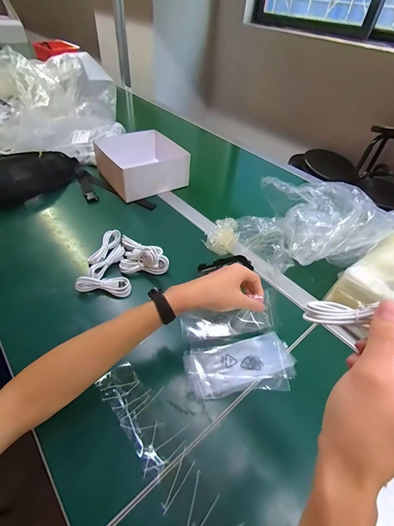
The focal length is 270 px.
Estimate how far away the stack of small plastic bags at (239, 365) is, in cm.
42.4
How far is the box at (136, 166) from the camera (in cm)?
78.6
